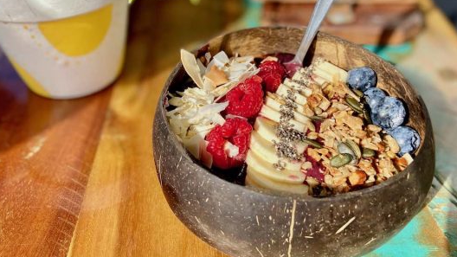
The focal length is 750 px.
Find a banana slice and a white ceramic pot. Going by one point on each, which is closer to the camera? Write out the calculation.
Banana slice: at (274, 185), depth ≈ 37.1 cm
White ceramic pot: at (55, 18), depth ≈ 45.6 cm
Compare the depths: 37.1 < 45.6
Closer: banana slice
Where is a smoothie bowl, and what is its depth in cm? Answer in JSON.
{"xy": [291, 150], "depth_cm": 38.7}
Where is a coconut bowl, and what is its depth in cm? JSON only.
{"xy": [293, 215], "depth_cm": 34.8}
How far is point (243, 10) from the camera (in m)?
0.612
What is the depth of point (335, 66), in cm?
44.1
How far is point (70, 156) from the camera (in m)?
0.464
